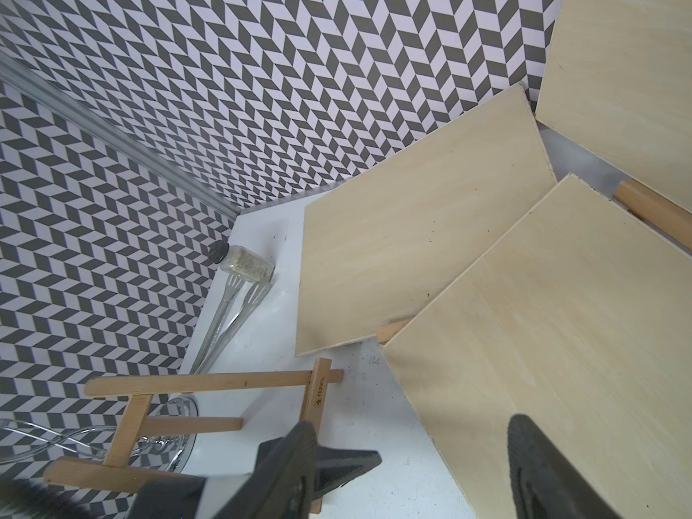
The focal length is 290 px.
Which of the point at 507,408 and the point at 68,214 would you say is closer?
the point at 507,408

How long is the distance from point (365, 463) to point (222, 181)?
0.74 meters

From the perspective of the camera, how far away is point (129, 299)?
2.414 feet

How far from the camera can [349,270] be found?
1.498ft

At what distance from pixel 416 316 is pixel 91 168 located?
0.76m

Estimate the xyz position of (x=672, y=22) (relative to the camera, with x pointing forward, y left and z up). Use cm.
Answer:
(18.2, -23.2, 15.8)

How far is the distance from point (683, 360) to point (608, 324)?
0.05 m

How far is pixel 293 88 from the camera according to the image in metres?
0.51

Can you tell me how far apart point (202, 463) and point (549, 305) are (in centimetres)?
59.5

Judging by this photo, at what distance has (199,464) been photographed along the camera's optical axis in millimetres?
536

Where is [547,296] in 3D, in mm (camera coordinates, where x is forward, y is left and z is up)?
(248, -188, -32)

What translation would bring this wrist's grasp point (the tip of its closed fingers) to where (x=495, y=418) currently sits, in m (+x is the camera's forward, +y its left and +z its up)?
(0.144, -0.114, -0.076)

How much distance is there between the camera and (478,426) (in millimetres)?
242

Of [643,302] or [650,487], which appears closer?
[650,487]

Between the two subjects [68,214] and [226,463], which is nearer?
[226,463]

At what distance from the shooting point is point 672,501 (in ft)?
0.53

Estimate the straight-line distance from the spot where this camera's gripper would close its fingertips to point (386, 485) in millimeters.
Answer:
330

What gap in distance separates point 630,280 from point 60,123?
95.4cm

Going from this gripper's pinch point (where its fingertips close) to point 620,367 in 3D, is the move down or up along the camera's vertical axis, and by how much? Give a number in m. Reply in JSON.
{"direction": "down", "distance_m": 0.026}

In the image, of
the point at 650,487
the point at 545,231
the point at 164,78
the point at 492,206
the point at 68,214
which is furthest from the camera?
the point at 68,214

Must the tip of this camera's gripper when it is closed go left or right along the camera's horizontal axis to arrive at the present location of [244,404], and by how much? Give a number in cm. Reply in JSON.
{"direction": "left", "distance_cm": 19.4}

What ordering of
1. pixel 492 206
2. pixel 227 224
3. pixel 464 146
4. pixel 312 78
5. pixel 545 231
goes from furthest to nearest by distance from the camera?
pixel 227 224, pixel 312 78, pixel 464 146, pixel 492 206, pixel 545 231

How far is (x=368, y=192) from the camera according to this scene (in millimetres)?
499

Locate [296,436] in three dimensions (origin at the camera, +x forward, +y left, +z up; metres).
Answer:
(0.084, 0.013, -0.047)

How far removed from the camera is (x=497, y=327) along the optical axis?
263mm

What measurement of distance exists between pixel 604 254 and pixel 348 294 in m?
0.31

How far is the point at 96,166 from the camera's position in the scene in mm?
701
